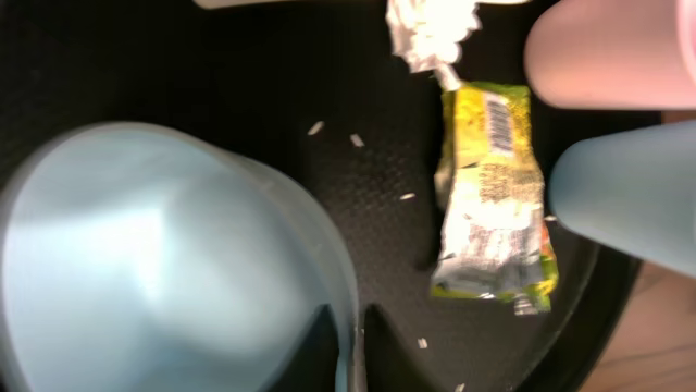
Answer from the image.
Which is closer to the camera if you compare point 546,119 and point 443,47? point 443,47
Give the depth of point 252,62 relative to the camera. about 15.6cm
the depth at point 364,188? about 17.9cm
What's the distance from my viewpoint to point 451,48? about 16.4cm
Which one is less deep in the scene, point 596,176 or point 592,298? point 596,176
